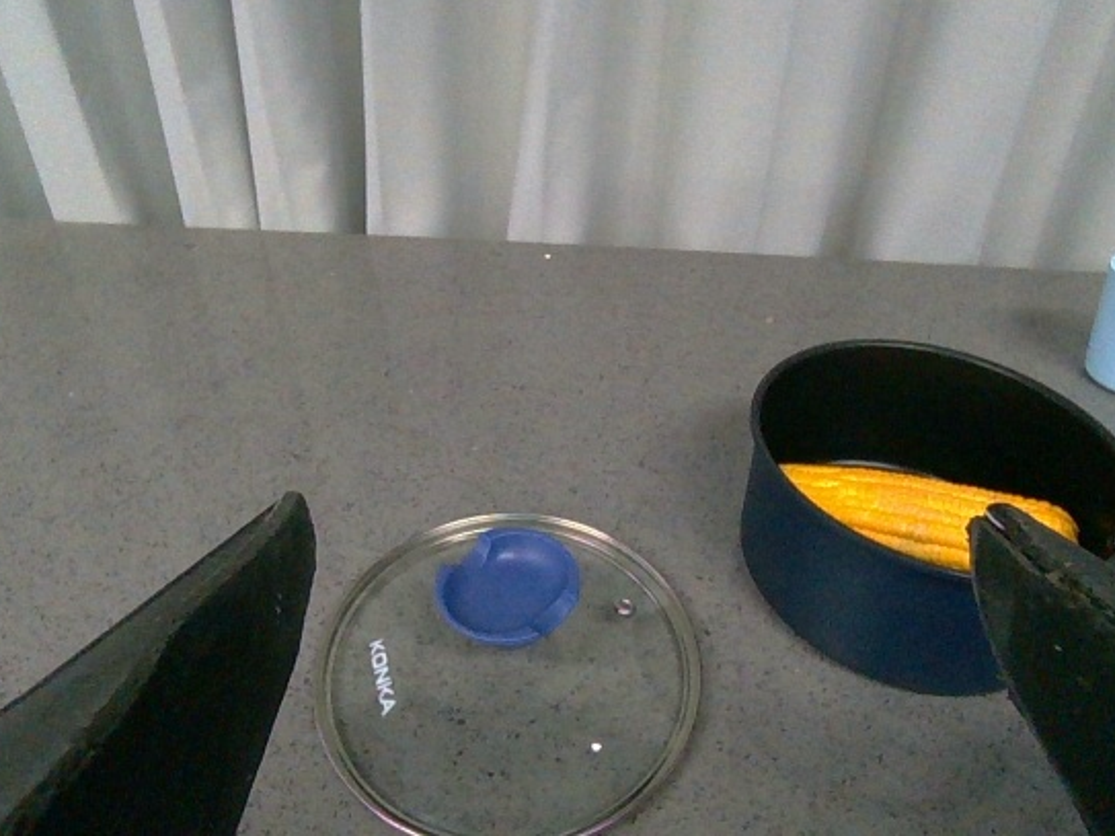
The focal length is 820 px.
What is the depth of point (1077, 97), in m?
0.656
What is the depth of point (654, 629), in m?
0.377
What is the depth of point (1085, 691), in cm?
8.1
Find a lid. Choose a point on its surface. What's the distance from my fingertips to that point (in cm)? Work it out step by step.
Where the fingertips would meet: at (630, 528), depth ≈ 10.2 cm
Lid: at (510, 672), depth ≈ 35.5 cm
Forward = object depth - fingertip depth = 35.5 - 10.2 = 25.3 cm
Right of the fingertips ≈ -3.0 cm
Down from the fingertips ≈ 11.6 cm
Straight-line distance = sqrt(forward^2 + right^2 + down^2) = sqrt(25.3^2 + (-3.0)^2 + 11.6^2) = 28.0 cm
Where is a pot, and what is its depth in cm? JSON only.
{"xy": [869, 588], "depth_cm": 32.7}
